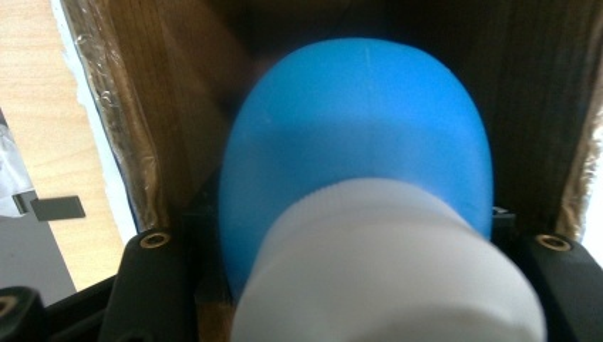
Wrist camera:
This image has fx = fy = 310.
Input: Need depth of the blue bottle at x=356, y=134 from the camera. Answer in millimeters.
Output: I'd say 70 mm.
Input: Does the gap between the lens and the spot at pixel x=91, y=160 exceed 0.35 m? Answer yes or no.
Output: No.
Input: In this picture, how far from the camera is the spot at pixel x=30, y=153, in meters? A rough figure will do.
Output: It's roughly 0.26 m from the lens.
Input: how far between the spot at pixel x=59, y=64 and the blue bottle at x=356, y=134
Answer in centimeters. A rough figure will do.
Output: 27 cm or so.
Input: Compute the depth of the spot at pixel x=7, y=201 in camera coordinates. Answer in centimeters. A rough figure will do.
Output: It's about 30 cm away.
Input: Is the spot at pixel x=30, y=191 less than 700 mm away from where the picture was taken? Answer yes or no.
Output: Yes.
